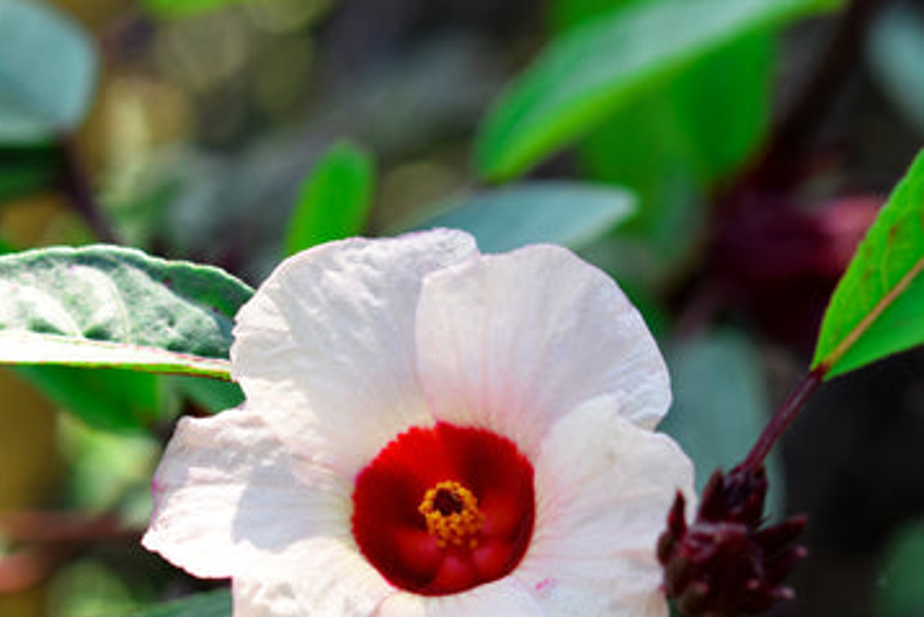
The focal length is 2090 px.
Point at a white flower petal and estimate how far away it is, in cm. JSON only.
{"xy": [600, 543], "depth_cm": 28.7}
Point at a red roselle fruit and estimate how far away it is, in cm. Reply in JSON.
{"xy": [729, 551], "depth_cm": 29.0}
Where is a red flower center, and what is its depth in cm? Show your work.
Position in the image: (445, 509)
Edges: (357, 538), (530, 481)
Size in the image = sqrt((530 - 357)^2 + (538 - 481)^2) = 182 px
Physical size: about 2.8 cm
Depth = focal length * physical size / size in the image = 2090 * 2.8 / 182 = 32.2 cm
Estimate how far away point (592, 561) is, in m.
0.29
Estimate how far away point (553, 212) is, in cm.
38.7
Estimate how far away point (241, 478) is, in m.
0.30
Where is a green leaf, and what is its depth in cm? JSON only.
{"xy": [45, 313], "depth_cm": 30.0}
